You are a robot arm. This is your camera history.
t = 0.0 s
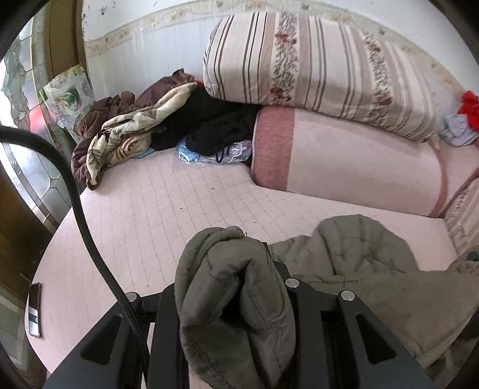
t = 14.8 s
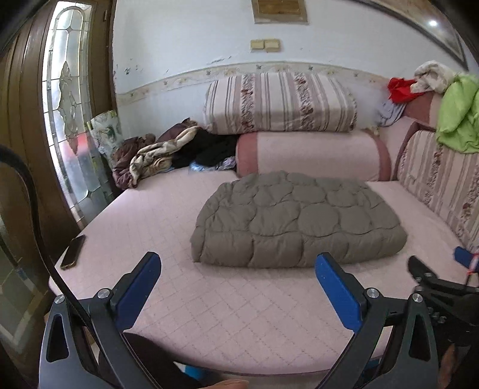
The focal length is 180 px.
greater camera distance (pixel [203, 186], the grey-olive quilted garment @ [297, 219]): pixel [203, 186]
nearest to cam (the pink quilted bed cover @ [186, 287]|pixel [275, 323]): pixel [275, 323]
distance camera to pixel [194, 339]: 23.5 centimetres
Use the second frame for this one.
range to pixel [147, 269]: 9.0 centimetres
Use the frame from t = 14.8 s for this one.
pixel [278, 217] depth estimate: 35.7 centimetres
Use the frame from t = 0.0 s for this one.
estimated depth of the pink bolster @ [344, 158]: 41.5 centimetres
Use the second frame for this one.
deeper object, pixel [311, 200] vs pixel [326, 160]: pixel [326, 160]
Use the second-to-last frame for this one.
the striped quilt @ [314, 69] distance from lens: 33.3 centimetres
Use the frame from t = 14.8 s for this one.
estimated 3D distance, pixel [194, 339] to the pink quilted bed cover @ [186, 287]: 11.2 centimetres
